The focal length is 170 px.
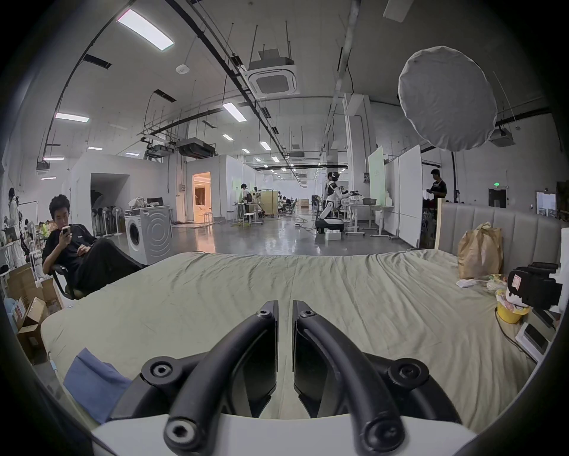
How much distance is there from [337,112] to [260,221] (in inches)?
210.86

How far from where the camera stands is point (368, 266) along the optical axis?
31.54 inches

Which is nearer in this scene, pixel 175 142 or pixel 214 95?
pixel 214 95

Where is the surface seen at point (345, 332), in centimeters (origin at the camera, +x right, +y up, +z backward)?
(16.4, -27.7, -38.0)

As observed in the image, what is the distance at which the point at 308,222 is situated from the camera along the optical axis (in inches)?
217.50

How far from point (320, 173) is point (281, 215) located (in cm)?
250.4

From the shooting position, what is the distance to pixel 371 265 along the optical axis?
32.10 inches

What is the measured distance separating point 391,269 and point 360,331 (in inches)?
19.95

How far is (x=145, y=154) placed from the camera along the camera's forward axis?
5.119 m

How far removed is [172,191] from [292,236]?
5.800 m

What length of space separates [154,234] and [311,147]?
286.03 inches

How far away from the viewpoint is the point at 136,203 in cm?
182.6

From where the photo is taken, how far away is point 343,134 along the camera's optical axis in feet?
20.250

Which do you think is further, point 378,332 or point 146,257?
point 146,257

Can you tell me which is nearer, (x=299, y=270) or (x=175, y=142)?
(x=299, y=270)

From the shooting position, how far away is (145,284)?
59.2 centimetres

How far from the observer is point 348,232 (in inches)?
155.47

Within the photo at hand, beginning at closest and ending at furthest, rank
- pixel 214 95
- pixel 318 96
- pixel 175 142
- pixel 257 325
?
pixel 257 325 < pixel 214 95 < pixel 318 96 < pixel 175 142

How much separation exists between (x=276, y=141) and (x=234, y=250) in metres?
5.895

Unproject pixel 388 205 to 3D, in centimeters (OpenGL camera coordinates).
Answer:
(235.6, 53.5, -336.3)

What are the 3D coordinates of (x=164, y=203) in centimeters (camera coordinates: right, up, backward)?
(-532.6, 111.7, -618.4)

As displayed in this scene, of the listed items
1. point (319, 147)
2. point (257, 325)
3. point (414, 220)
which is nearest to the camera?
point (257, 325)

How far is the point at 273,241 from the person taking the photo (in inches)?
143.07
